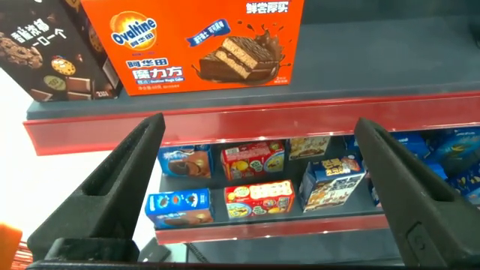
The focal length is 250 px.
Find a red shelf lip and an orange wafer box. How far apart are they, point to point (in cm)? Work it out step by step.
Red shelf lip: pixel (328, 225), depth ≈ 53.0 cm
Orange wafer box: pixel (185, 45), depth ≈ 19.6 cm
Gap in the image plane ≈ 35.1 cm
Depth gap = 53.0 - 19.6 = 33.4 cm
Distance = √(gap in the image plane² + depth gap²) = √(35.1² + 33.4²) = 48.5 cm
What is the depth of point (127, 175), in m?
0.09
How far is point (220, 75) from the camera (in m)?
0.22
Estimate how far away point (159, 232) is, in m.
0.52
